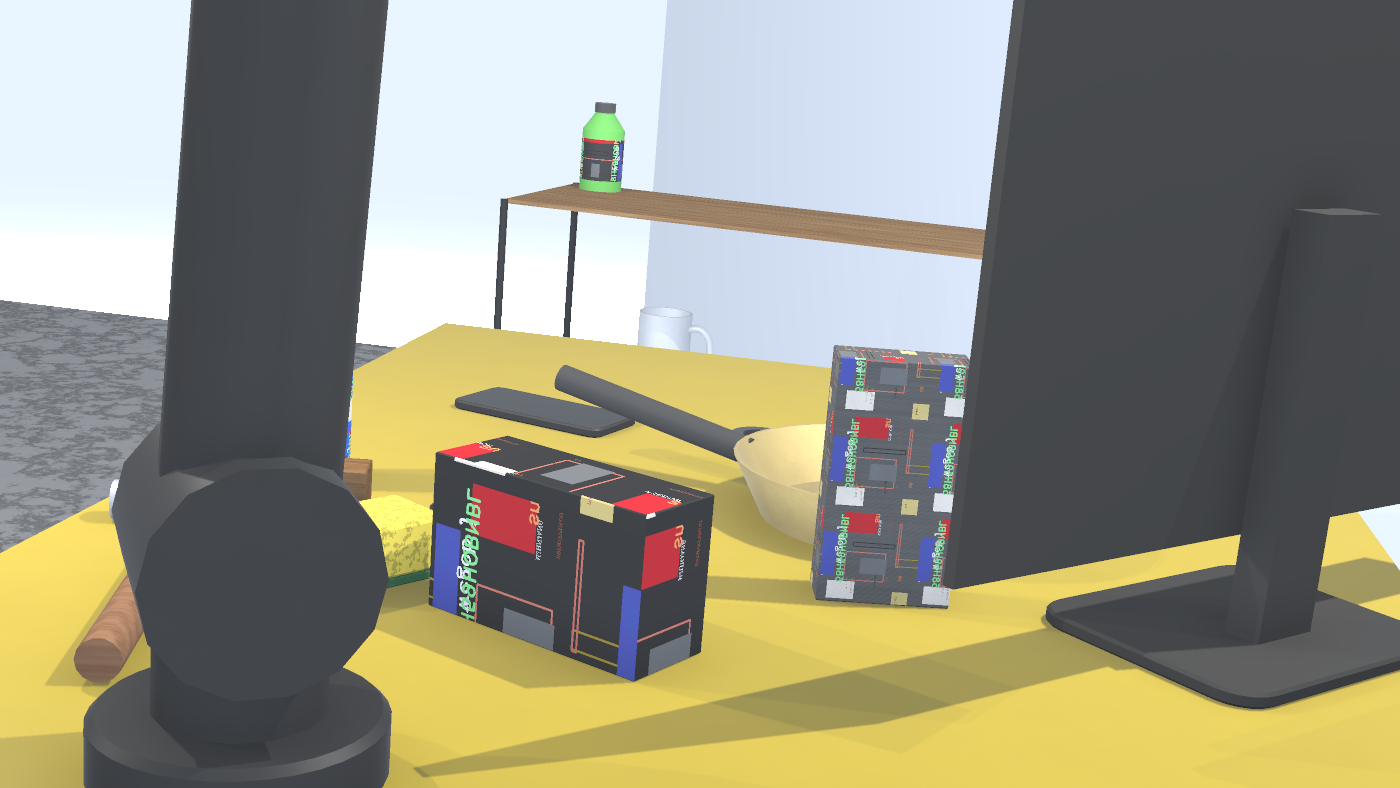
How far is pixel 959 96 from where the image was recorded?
469.4cm

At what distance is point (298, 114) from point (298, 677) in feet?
0.793

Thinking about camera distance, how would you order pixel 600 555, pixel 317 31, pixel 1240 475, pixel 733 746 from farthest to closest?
pixel 1240 475 > pixel 600 555 > pixel 733 746 > pixel 317 31

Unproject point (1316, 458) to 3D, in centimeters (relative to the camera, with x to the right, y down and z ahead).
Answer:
(38.2, 4.0, 104.3)

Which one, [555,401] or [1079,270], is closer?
[1079,270]

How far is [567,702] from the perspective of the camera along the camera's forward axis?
906 mm

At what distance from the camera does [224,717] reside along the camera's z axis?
2.441ft

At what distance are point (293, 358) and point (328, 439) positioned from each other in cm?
4.4

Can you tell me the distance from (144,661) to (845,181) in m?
4.425

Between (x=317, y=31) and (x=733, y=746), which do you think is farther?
(x=733, y=746)

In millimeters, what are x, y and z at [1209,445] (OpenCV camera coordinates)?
(308, 31, 1019)

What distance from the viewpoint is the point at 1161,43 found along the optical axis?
909 mm

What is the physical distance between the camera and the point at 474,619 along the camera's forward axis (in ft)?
3.304

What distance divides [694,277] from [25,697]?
5.244m

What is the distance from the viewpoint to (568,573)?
957mm

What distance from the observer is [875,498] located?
1081mm

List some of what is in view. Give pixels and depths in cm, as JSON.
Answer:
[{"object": "phone", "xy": [544, 412], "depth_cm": 149.0}]

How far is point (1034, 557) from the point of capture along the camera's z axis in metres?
0.945
